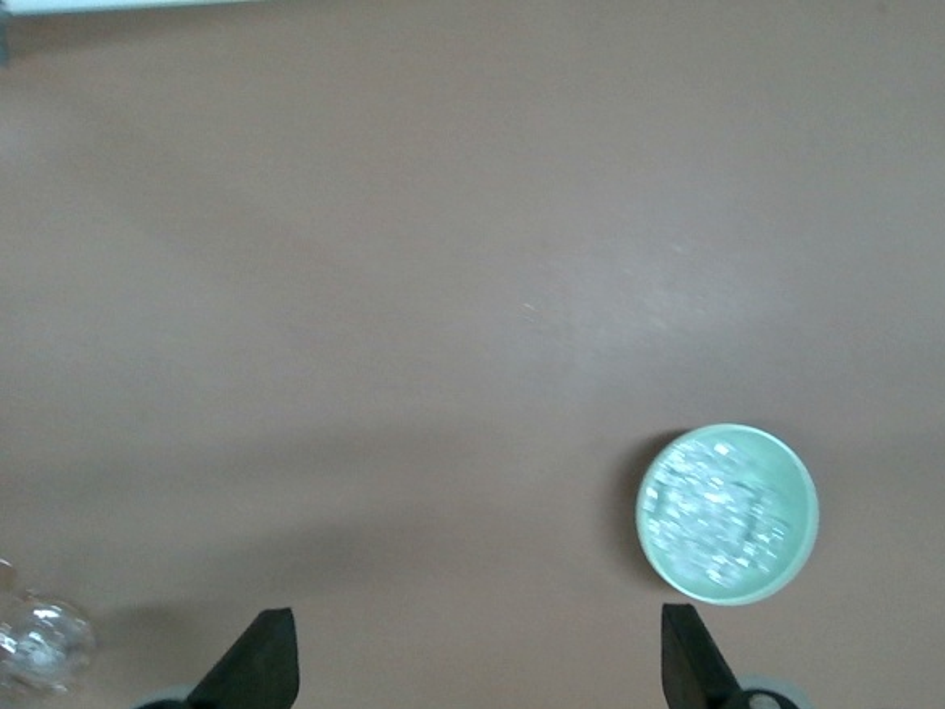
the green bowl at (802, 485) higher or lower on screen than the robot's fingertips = higher
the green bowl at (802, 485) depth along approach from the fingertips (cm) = 30
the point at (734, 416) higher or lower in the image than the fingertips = higher
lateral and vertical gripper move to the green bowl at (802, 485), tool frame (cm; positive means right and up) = [+23, -5]
